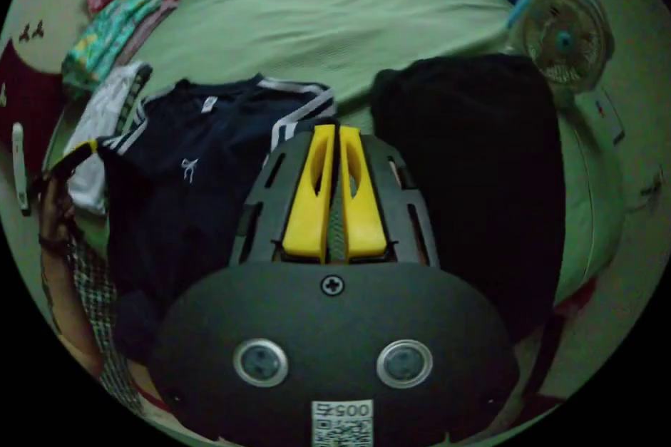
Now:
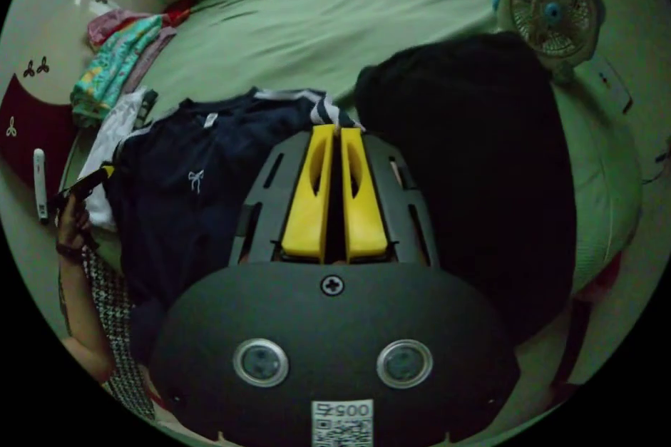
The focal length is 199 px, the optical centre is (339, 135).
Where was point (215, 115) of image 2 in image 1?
[214, 99]
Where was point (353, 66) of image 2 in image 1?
[362, 65]
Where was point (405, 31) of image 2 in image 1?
[417, 36]
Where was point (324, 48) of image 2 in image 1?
[334, 42]
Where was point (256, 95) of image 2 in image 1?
[260, 83]
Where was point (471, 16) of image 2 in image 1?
[482, 30]
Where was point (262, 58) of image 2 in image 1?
[267, 44]
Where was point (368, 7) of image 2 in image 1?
[381, 5]
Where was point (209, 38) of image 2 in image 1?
[212, 16]
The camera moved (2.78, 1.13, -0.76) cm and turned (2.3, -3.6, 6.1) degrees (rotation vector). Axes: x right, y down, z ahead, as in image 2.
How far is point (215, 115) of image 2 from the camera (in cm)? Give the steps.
Match in image 1: (214, 99)
Lens distortion: too large to triangulate
Estimated depth ~ 35.3 cm
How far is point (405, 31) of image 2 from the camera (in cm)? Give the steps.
Match in image 1: (417, 36)
Lens distortion: too large to triangulate
Estimated depth ~ 41.8 cm
